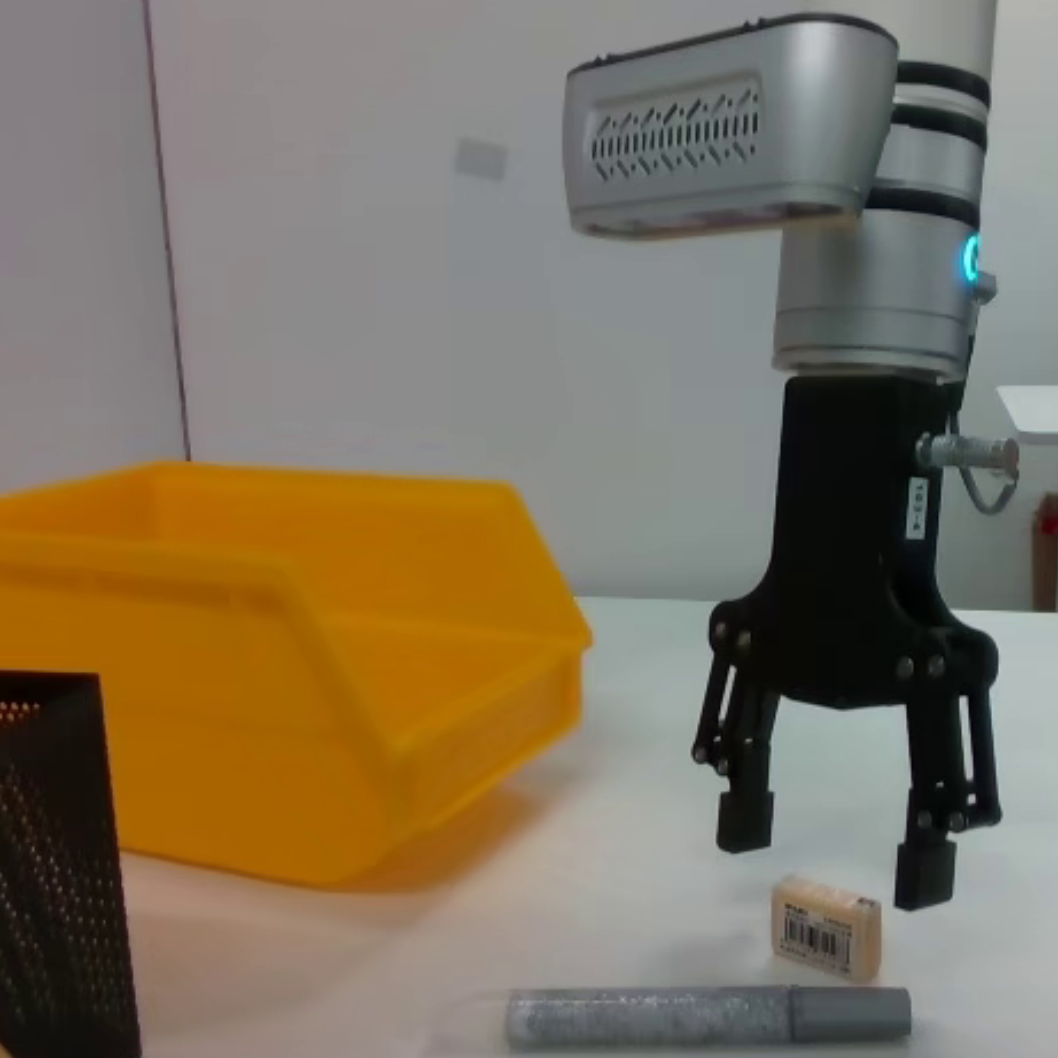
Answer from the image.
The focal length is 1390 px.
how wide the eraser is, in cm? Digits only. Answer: 3.4
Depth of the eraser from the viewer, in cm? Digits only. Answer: 41.5
